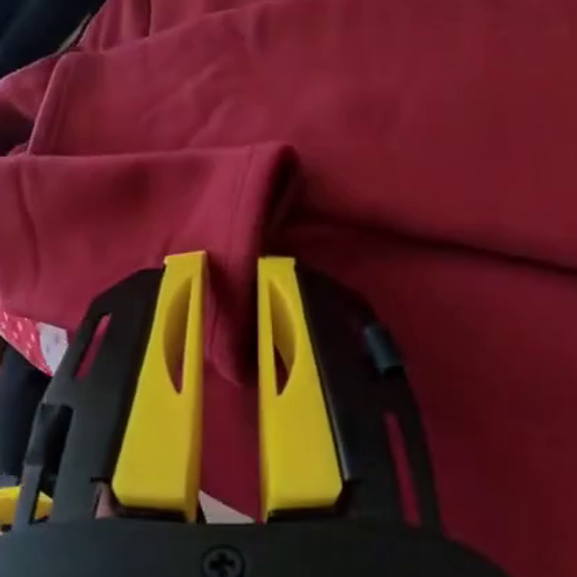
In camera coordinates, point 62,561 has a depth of 0.041 m.
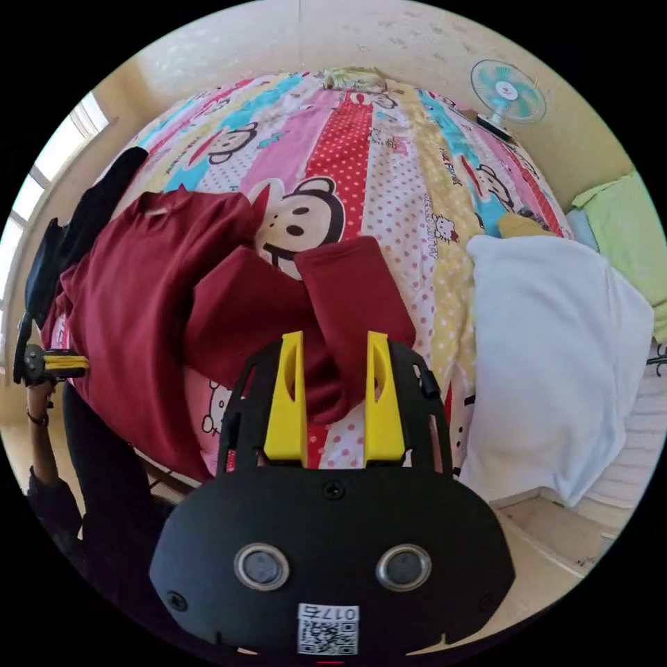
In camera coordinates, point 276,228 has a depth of 0.232 m.
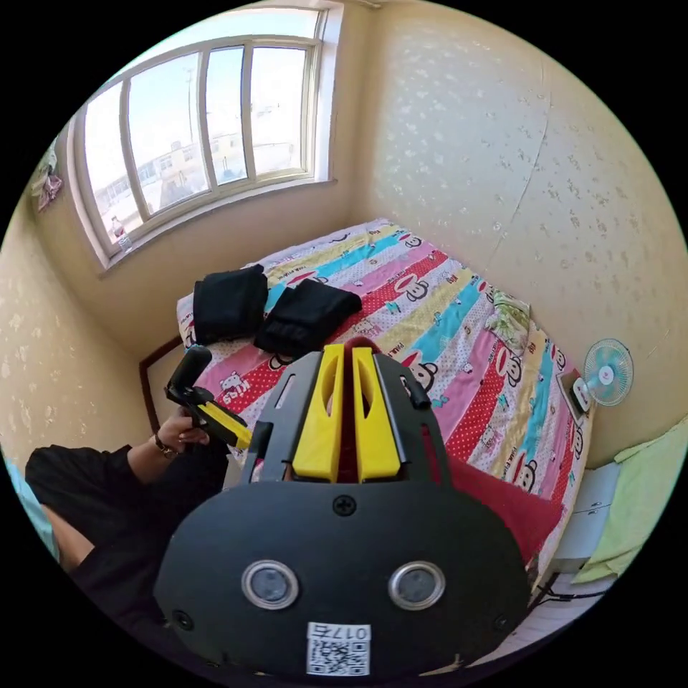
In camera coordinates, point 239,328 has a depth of 0.663 m.
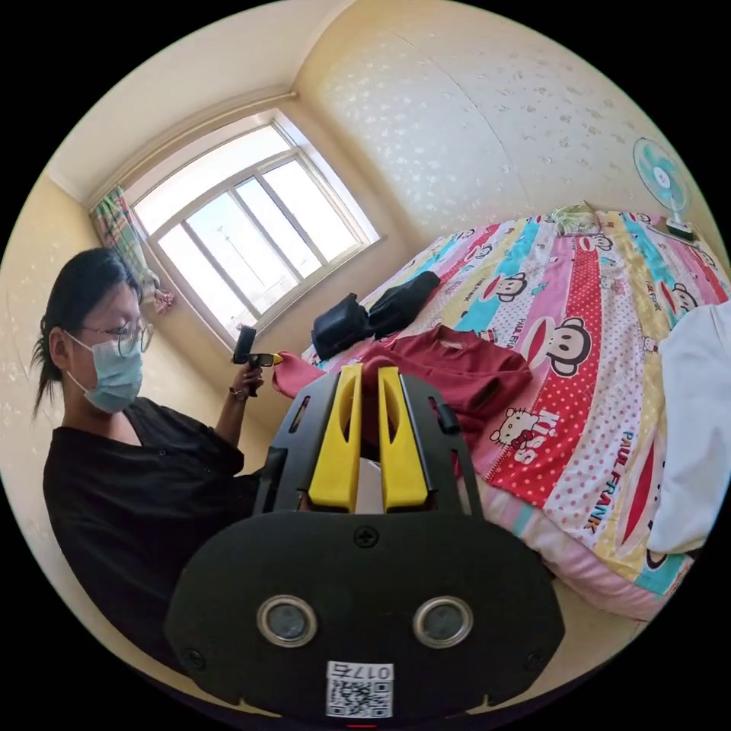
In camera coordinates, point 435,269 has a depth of 1.119 m.
